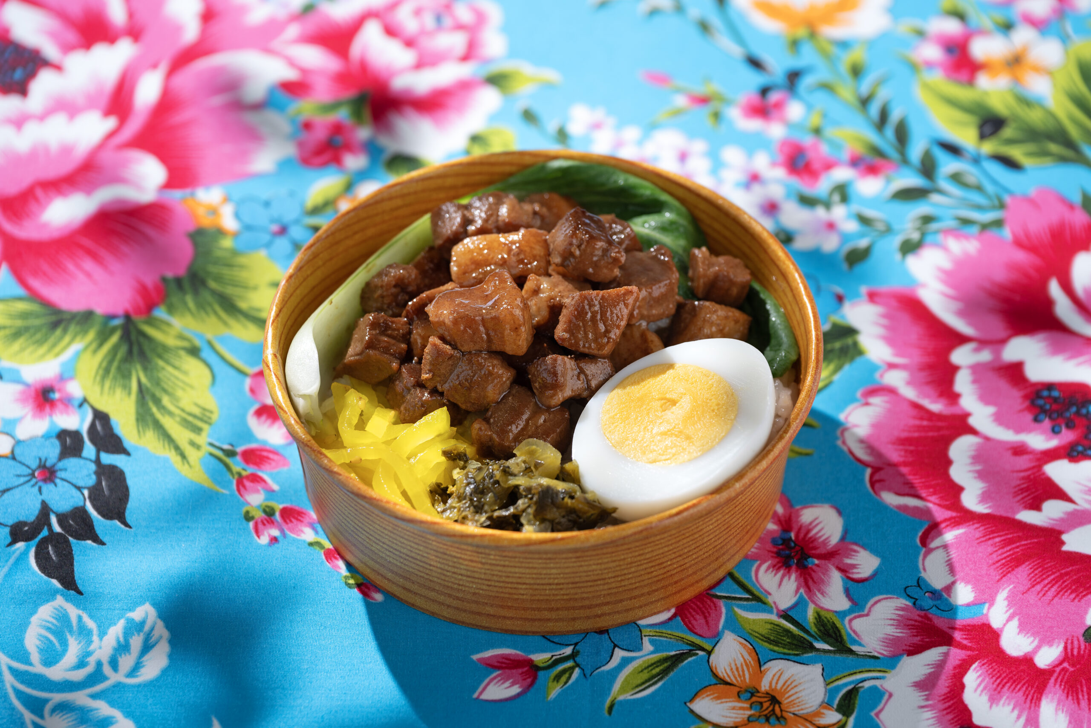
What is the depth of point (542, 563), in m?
0.895
